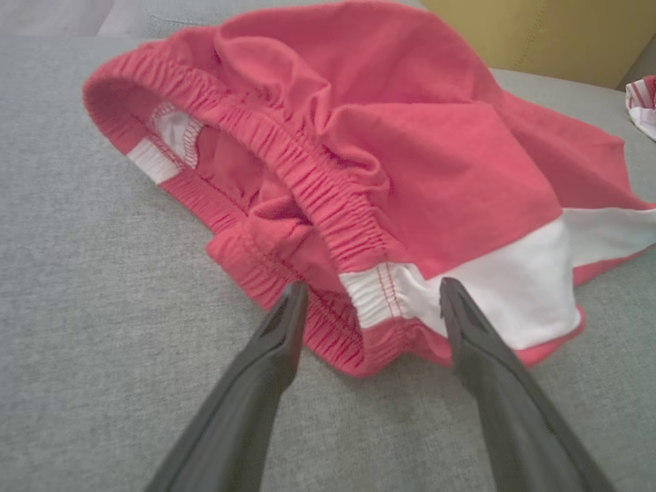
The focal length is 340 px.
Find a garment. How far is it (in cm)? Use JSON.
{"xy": [322, 121], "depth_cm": 11.8}
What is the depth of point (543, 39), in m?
0.56
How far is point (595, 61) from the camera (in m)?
0.61
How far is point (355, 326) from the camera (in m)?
0.13
